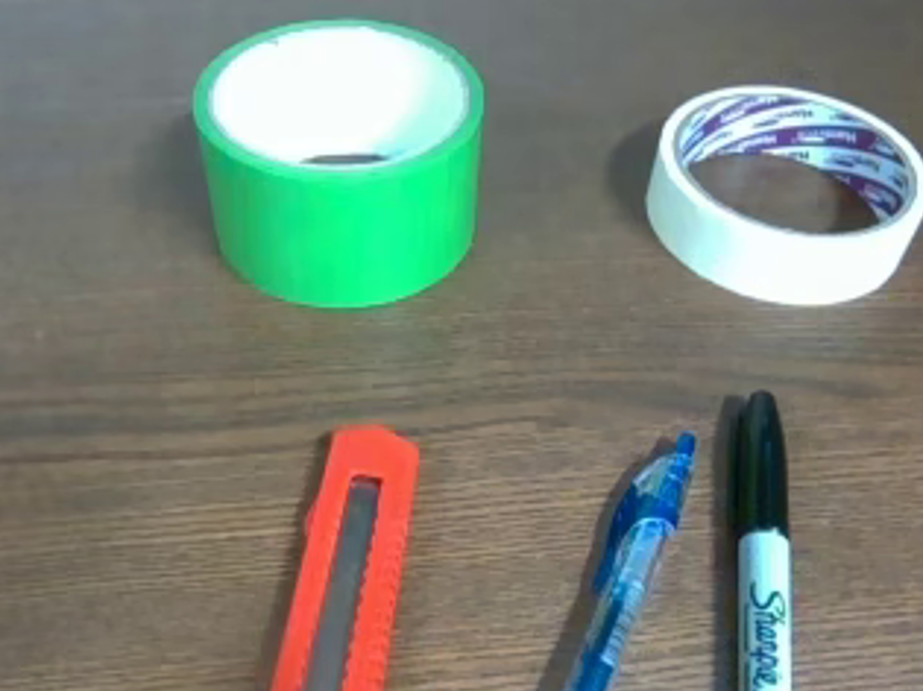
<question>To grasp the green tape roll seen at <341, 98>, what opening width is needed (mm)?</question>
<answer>80</answer>
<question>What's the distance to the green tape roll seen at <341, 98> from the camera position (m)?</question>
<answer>0.336</answer>
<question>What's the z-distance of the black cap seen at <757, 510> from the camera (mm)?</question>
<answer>246</answer>
